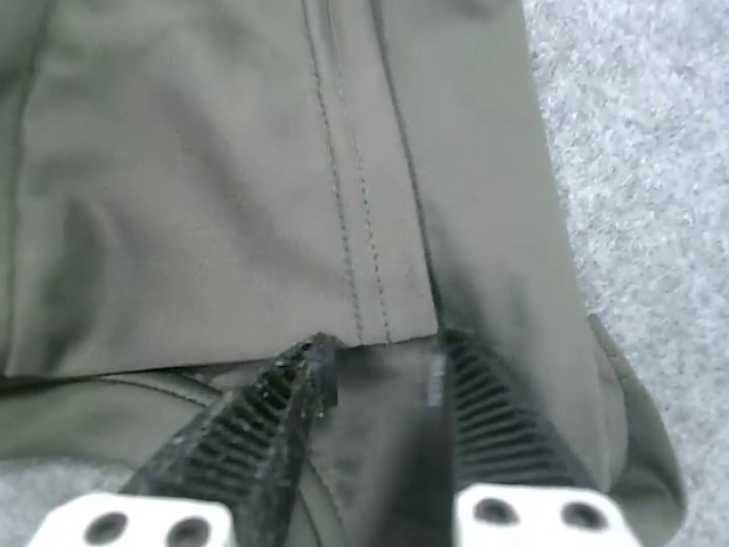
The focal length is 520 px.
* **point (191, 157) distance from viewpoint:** 0.147 m
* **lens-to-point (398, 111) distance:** 0.147 m
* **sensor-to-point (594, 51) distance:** 0.141 m
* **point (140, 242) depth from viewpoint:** 0.148 m
